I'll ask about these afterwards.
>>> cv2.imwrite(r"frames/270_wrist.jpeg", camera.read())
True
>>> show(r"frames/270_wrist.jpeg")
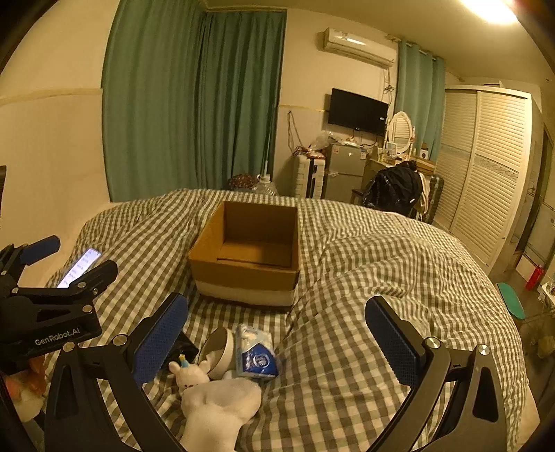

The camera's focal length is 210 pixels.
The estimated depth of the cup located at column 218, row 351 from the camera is two hundred sixty-four millimetres.
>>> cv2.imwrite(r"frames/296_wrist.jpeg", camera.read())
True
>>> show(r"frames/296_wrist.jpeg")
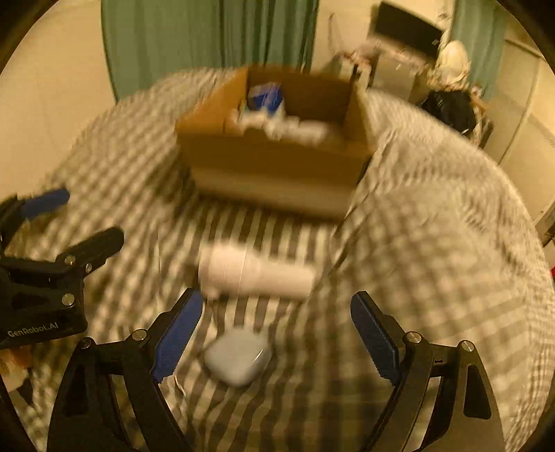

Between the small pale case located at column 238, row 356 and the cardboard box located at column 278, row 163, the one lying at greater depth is the cardboard box.
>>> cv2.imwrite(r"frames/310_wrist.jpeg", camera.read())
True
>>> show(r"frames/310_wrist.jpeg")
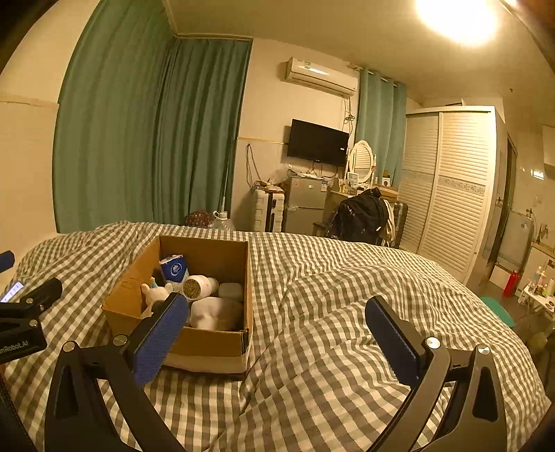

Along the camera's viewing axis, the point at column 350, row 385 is one hundred fifty-eight millimetres out.
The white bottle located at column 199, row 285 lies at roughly three hundred twelve millimetres from the camera.
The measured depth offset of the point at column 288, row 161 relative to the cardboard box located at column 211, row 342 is two thousand one hundred forty-nine millimetres.
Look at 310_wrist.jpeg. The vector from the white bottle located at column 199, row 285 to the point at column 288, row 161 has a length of two thousand two hundred thirty-eight millimetres.
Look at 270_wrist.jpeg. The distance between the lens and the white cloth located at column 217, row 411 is one hundred forty-two millimetres.
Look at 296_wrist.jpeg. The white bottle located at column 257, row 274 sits one hundred seventy-two millimetres from the camera.
